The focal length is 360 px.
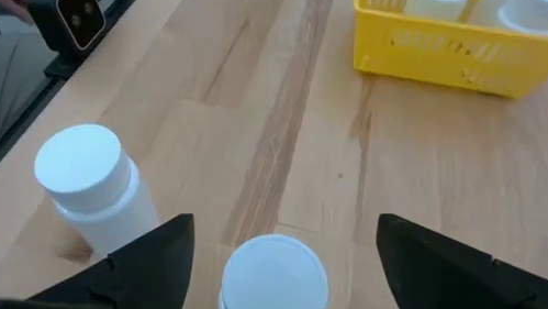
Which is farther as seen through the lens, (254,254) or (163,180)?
(163,180)

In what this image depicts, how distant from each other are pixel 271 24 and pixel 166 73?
108 mm

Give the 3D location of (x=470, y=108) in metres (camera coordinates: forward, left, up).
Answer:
(0.275, -0.145, 0.034)

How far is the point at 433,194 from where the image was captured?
0.228 m

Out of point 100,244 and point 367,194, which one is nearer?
point 100,244

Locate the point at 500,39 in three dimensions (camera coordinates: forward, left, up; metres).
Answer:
(0.239, -0.144, 0.074)

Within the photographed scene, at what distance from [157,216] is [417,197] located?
15.9 centimetres

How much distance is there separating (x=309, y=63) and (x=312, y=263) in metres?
0.208

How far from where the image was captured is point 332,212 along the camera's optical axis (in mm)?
217

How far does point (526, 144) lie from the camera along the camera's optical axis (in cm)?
25.6

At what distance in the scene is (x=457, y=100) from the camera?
279mm

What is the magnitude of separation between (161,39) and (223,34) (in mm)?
54

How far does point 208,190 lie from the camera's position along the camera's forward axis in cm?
22.2

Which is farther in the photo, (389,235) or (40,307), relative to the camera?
(389,235)

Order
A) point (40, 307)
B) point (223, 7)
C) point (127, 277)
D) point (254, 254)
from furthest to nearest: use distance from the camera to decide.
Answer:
point (223, 7) > point (254, 254) > point (127, 277) > point (40, 307)

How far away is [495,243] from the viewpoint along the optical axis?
0.691ft

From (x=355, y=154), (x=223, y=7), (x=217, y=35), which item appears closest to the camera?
(x=355, y=154)

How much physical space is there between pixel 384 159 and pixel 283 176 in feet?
0.226

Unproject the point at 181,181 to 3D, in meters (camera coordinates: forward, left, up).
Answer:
(0.224, 0.059, -0.018)

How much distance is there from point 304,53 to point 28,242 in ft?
0.795

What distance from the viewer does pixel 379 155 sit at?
24.4 cm

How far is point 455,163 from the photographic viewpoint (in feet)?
0.798

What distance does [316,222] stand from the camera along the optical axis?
21.2cm
